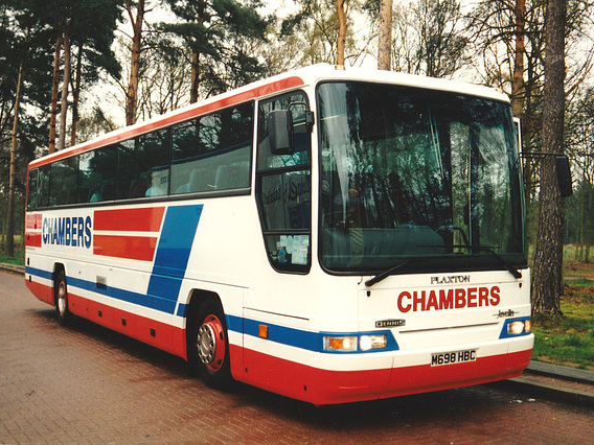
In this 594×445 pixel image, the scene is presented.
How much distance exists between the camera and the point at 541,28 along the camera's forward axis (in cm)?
1573

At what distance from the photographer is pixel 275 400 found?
23.5 ft

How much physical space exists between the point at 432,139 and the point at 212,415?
3.46 meters

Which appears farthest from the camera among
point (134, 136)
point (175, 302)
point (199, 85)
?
point (199, 85)

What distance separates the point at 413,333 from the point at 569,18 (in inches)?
411

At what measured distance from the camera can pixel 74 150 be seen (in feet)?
41.8

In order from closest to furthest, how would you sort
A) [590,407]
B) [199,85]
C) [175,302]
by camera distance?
[590,407] < [175,302] < [199,85]

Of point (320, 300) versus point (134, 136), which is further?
point (134, 136)

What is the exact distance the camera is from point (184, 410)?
6699mm

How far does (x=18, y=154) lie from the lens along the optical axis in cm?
3934

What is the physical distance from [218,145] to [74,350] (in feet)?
14.9

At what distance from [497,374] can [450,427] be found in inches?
29.0

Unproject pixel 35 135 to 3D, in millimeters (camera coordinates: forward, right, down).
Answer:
(38344, -15359, -5121)

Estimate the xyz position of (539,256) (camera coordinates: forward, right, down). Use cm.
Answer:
(1160, 429, 60)

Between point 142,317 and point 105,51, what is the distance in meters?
24.2

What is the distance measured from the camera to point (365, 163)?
5840 mm

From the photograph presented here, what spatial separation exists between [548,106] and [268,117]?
22.8ft

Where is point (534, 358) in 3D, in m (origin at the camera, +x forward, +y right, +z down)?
(8.41, 3.06, 1.75)

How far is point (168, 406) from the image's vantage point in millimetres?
6820

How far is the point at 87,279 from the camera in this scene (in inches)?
460

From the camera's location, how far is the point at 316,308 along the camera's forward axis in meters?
5.68

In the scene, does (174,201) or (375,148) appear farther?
(174,201)

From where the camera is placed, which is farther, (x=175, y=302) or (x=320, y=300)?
(x=175, y=302)
